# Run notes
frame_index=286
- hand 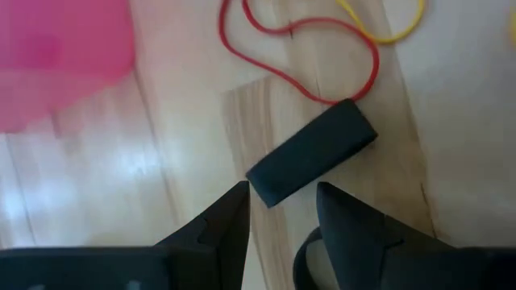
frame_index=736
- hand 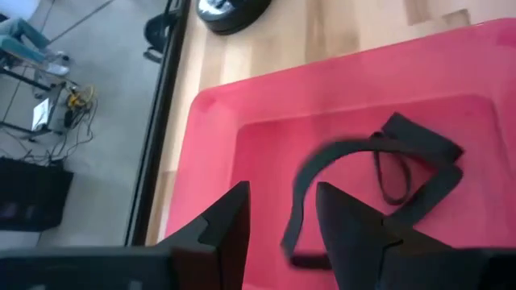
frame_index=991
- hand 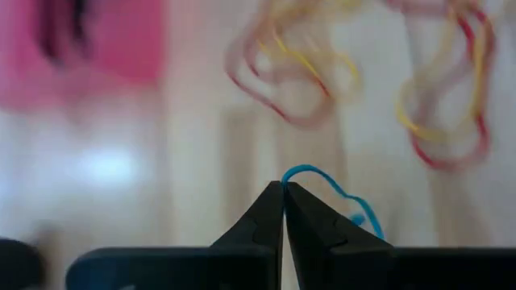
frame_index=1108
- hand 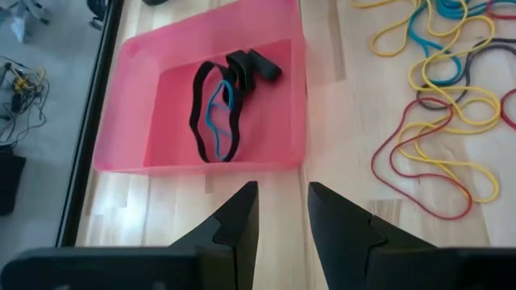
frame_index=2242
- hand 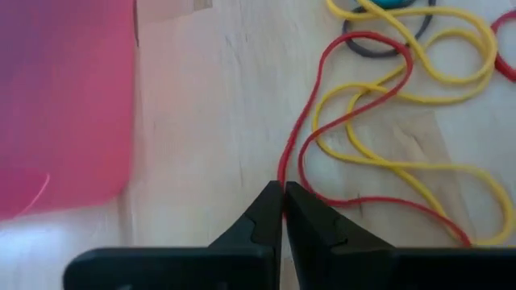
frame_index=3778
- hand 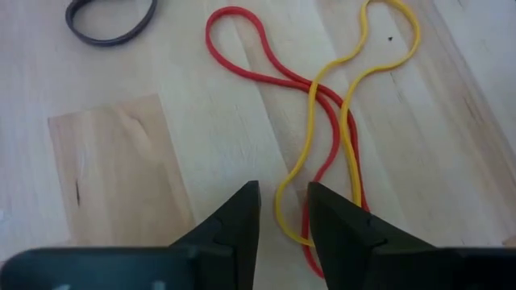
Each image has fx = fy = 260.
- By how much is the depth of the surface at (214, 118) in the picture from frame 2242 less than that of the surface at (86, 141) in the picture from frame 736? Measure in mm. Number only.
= 2139
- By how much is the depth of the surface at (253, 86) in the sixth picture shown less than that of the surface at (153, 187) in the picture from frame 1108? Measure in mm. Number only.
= 229
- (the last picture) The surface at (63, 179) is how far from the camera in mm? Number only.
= 99
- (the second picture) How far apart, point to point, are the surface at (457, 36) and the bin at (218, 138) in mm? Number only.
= 218
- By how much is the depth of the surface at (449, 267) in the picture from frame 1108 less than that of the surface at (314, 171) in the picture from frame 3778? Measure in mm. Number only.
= 80
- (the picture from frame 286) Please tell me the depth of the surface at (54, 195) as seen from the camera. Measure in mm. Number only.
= 238
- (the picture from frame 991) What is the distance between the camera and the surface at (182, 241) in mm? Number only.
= 201
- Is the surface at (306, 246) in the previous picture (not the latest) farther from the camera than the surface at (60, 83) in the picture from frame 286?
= No.
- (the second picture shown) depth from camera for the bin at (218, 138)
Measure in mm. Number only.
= 286
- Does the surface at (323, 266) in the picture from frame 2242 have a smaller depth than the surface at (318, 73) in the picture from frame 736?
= Yes.
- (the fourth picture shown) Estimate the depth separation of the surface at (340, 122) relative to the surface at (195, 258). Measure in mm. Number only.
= 233
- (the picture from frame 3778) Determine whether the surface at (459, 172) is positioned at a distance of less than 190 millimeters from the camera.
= Yes.
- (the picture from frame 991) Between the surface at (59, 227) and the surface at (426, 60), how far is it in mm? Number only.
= 337
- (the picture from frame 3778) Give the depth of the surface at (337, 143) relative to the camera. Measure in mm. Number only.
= 122
